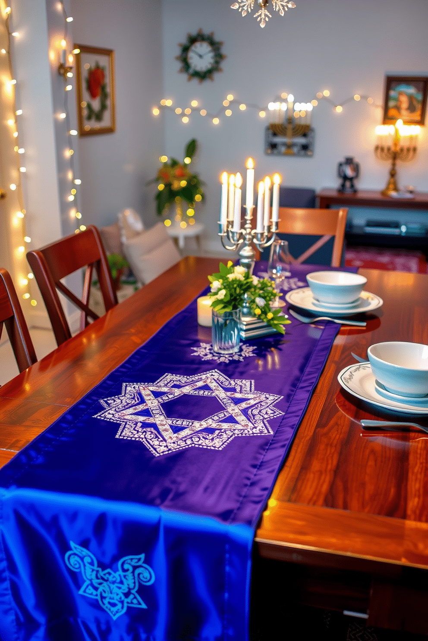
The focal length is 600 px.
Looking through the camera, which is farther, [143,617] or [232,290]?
[232,290]

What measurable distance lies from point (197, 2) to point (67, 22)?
240cm

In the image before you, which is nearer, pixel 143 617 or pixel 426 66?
pixel 143 617

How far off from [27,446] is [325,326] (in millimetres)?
945

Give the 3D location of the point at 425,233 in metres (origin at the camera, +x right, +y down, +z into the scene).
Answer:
(1.90, -0.78, 5.38)

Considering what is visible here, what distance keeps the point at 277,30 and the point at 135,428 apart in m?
5.12

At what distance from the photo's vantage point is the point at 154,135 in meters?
5.68

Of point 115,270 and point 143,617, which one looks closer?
point 143,617

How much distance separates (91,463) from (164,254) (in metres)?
2.96

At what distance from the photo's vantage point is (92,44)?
167 inches

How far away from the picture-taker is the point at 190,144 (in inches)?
225

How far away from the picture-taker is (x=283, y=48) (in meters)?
5.41

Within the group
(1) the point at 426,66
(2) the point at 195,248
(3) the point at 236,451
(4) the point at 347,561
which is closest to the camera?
(4) the point at 347,561

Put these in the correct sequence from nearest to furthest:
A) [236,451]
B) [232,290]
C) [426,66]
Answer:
[236,451], [232,290], [426,66]

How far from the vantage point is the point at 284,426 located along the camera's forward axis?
117cm

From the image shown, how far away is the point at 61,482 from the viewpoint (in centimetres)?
98

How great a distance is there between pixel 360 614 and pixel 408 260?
4390mm

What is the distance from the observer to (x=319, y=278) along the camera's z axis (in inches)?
75.3

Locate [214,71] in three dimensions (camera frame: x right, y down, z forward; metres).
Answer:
(0.01, -2.34, 5.62)

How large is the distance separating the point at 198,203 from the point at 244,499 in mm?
5314

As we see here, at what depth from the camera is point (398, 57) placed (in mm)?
5246

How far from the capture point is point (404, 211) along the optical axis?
571 cm

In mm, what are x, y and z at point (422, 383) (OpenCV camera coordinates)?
(413, 125, 1191)
